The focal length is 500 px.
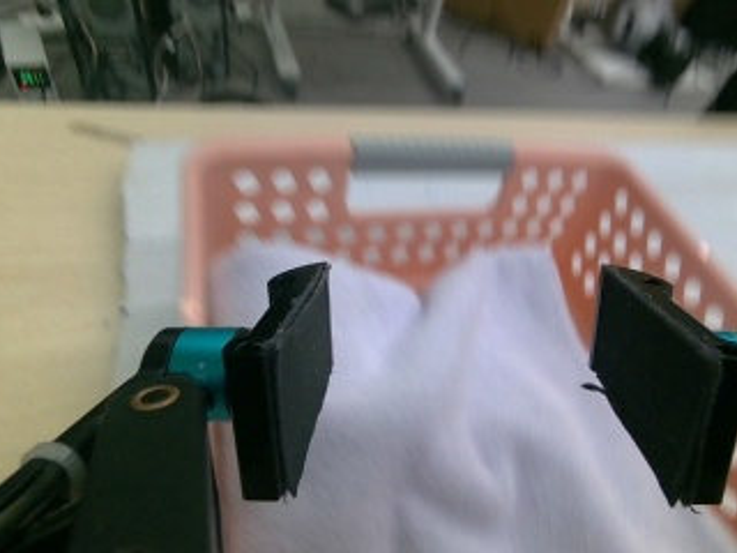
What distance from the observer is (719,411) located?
64 millimetres

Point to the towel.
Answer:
(468, 438)

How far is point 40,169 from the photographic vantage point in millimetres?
337

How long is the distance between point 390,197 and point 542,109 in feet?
5.816

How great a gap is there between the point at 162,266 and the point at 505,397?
0.198m

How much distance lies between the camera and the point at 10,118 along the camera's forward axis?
0.366 metres

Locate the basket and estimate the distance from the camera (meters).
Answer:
[664,231], 0.223 meters

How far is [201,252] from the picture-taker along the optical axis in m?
0.185

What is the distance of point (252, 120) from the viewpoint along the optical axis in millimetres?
400

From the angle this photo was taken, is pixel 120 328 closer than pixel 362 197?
Yes

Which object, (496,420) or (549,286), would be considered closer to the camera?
(496,420)

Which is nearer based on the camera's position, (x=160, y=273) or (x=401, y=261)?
(x=401, y=261)

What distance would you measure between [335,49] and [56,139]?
5.466ft

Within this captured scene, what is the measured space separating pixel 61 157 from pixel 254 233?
0.659 ft

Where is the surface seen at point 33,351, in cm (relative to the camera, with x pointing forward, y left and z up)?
(25.6, 16.1, -3.6)

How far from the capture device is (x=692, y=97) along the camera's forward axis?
218.1 cm

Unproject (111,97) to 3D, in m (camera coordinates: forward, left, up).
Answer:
(1.373, 0.670, 0.469)

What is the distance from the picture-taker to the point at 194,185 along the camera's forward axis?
19.3 cm

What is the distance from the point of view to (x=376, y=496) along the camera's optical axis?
19.8 centimetres
